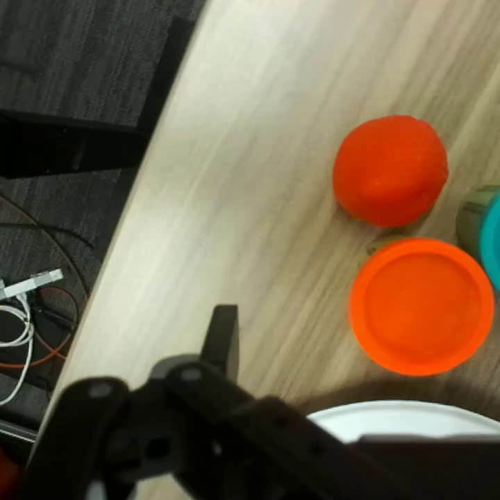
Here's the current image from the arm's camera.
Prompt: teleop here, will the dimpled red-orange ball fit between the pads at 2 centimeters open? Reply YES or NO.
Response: NO

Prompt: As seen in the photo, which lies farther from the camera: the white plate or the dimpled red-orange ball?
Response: the white plate

